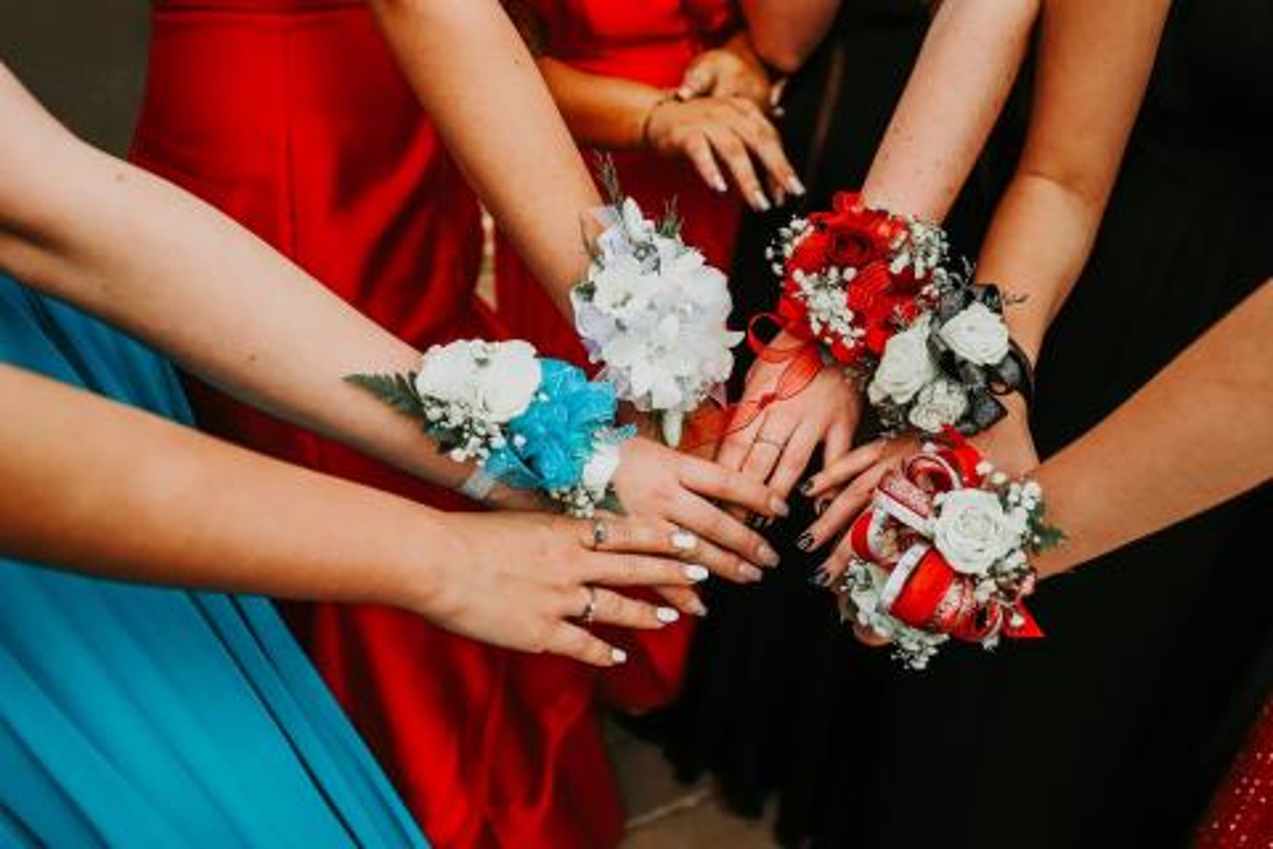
- Measure the width of the floral arrangement @ 653,314 from the image. (in m) Roughly is fine.
= 0.09
- wondering how long the floral arrangement @ 653,314 is
(in m) Roughly is fine.
= 0.17
- Give an estimate of the overall length of the white flower corsage @ 515,417. (in m) Roughly is fine.
= 0.15
- distance the floral arrangement @ 653,314 and the white flower corsage @ 515,417
(in m) Roughly is fine.
= 0.10
- What is the depth value of the floral arrangement @ 653,314? (in m) Roughly is fine.
= 0.96
